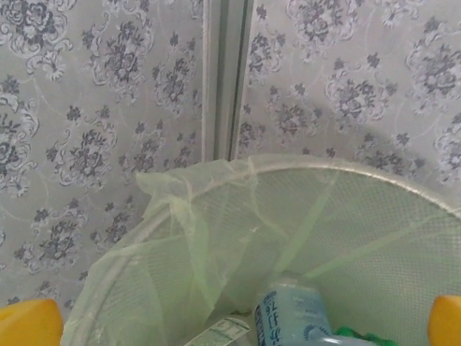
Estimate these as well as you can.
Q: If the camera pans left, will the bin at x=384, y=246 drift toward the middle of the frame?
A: No.
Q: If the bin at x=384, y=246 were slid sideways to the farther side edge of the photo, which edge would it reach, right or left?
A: Left.
